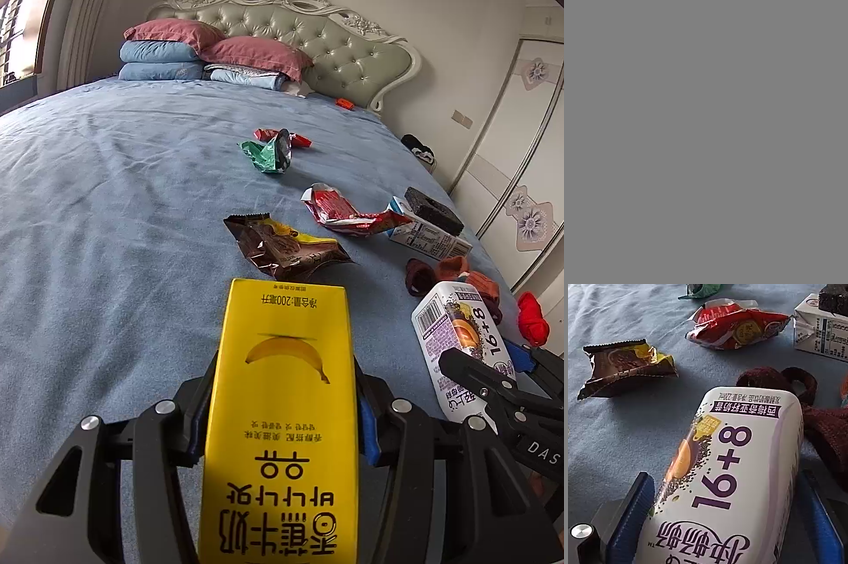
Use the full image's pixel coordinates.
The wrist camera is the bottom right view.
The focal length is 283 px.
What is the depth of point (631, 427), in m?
0.191
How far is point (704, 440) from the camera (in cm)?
11.1
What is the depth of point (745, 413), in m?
0.115
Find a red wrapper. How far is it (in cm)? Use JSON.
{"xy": [738, 326], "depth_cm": 21.2}
